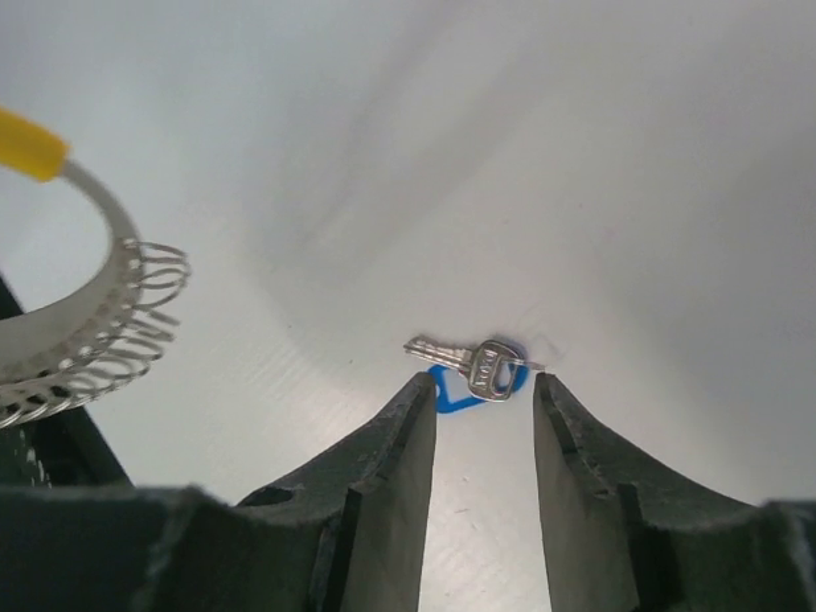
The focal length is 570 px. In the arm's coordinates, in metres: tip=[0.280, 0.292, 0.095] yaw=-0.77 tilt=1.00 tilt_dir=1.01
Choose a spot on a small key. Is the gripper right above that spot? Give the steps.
Small key: pixel (479, 362)
Where the gripper would land: (551, 374)
Offset right in the image ≈ -0.030 m
Offset up in the image ≈ 0.005 m
Image right, in the arm's axes = (cos(yaw), sin(yaw)) = (cos(-0.77), sin(-0.77)) = (0.718, -0.696)
Image up, in the arm's axes = (-sin(yaw), cos(yaw)) = (0.696, 0.718)
Move = offset right × image right + offset up × image up = -0.030 × (0.718, -0.696) + 0.005 × (0.696, 0.718) = (-0.018, 0.024) m
New position = tip + move = (0.280, 0.292) + (-0.018, 0.024) = (0.262, 0.316) m
Length of the move = √((-0.018)² + 0.024²) = 0.030 m
Lined up (within 0.02 m)? 0.030 ≥ 0.02, so no
